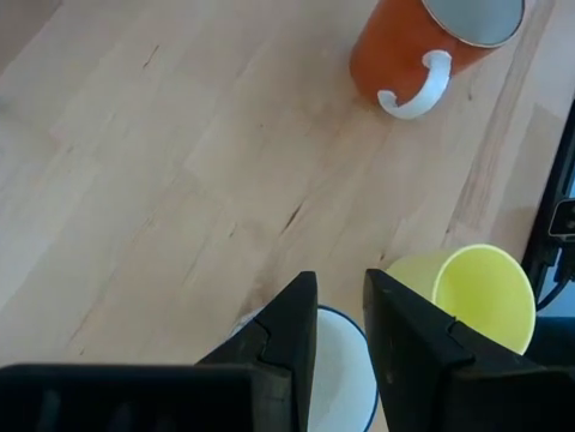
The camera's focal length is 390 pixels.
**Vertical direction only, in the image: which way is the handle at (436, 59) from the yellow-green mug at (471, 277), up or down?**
up

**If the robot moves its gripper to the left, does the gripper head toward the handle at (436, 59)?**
no

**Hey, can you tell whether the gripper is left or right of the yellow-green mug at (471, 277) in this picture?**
left

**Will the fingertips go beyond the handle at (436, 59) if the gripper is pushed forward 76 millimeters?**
no

